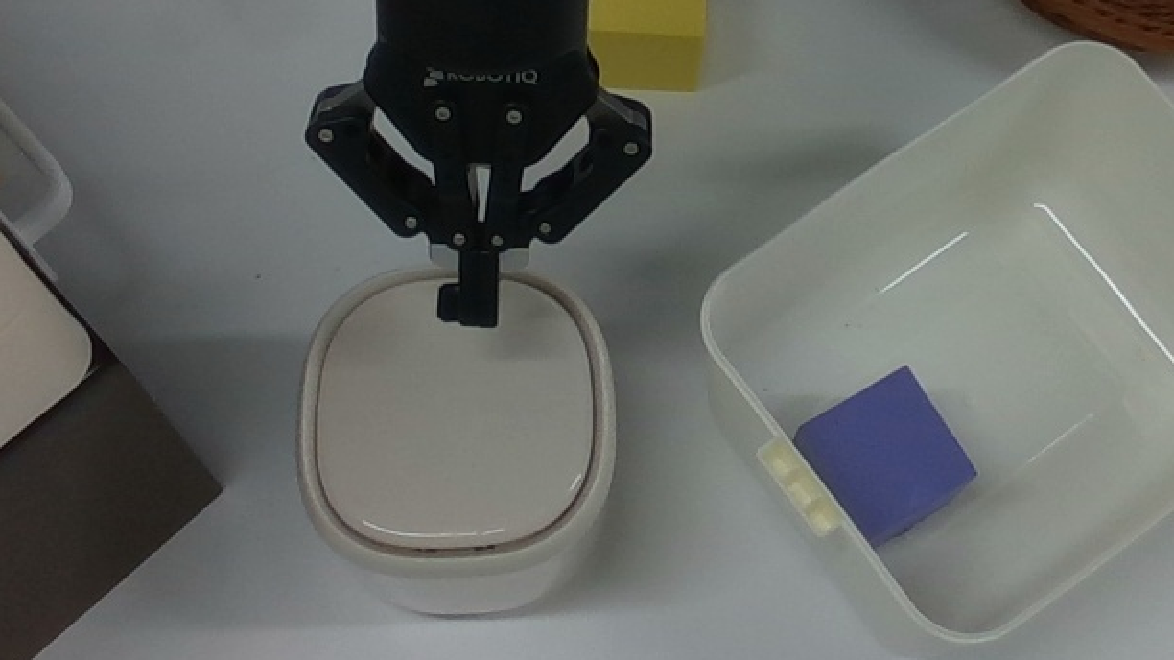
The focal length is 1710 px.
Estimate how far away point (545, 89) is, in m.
0.607
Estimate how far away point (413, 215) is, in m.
0.634
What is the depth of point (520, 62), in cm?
57.5
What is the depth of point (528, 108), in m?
0.609
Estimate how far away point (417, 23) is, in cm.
56.9
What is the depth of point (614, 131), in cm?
62.4
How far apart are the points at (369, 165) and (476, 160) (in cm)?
3.9
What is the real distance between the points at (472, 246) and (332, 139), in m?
0.070
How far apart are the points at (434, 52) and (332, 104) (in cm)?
6.5
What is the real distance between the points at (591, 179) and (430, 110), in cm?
6.6
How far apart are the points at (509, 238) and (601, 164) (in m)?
0.048
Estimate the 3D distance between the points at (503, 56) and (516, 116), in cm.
3.7
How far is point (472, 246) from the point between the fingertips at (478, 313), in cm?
3.8
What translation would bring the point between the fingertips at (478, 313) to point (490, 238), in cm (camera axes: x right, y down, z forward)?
0.8, -3.2, -3.4
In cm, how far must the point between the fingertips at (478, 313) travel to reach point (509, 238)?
4.8
